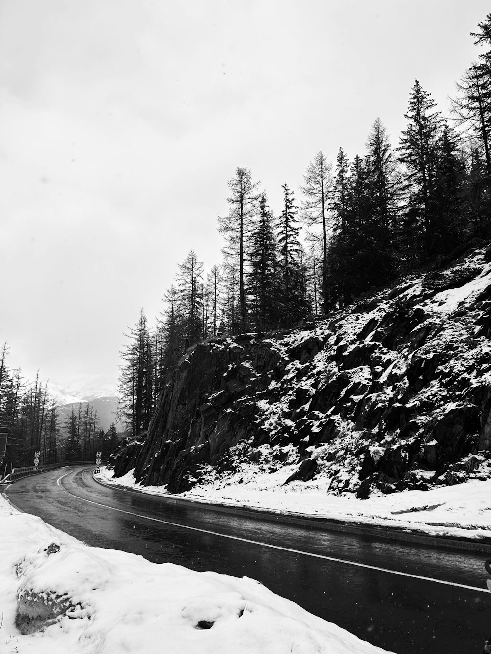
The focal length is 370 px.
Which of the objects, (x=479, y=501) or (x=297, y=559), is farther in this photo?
(x=479, y=501)

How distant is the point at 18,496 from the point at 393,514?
68.7ft

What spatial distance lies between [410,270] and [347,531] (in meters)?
17.7

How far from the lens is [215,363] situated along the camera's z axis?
26.4 m

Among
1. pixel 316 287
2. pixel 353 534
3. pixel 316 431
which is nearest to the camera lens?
pixel 353 534

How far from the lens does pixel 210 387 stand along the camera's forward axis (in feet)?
83.6

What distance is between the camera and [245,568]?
6.84 metres

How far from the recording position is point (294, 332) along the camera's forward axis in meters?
25.0

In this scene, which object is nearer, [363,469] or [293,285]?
[363,469]

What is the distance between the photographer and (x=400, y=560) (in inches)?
274

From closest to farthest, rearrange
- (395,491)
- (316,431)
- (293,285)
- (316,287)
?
(395,491), (316,431), (293,285), (316,287)

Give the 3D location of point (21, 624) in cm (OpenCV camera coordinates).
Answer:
(-235, 313, 393)

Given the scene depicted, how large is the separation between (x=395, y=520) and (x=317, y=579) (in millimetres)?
4912

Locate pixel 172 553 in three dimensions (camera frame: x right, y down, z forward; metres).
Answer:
(-1.62, 5.03, 8.32)

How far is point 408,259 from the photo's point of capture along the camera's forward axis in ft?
92.3

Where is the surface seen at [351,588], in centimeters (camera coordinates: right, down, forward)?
(158, 391, 560)

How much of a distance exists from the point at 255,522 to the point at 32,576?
8.60 m

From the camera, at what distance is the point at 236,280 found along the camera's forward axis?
116 feet

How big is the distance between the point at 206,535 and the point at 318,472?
676cm

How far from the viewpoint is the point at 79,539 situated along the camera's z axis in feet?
32.6

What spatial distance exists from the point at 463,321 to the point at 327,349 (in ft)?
24.9

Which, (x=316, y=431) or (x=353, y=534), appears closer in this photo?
(x=353, y=534)

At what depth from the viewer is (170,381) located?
30406 millimetres
